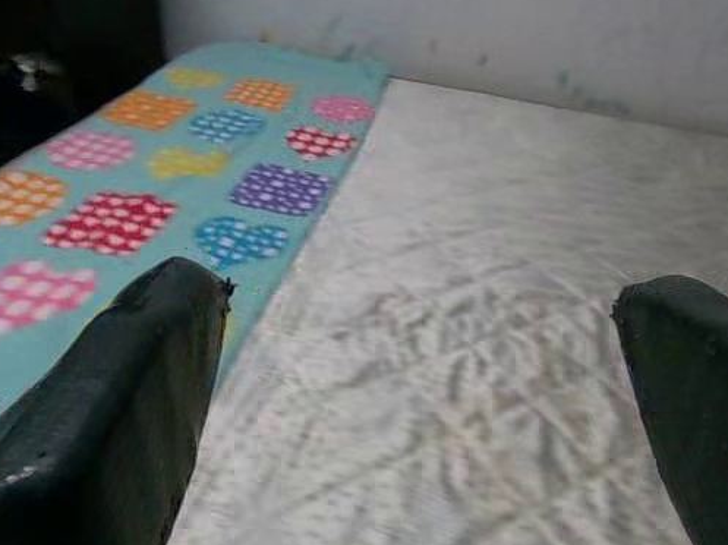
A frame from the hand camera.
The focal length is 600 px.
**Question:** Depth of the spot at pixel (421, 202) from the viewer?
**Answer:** ~90.4cm.

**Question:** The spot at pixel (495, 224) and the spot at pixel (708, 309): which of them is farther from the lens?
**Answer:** The spot at pixel (495, 224).

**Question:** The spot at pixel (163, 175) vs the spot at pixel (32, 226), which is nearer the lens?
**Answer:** The spot at pixel (32, 226).

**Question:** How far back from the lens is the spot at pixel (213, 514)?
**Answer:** ~48.1cm.

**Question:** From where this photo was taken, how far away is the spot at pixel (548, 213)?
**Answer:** ~90.9cm.

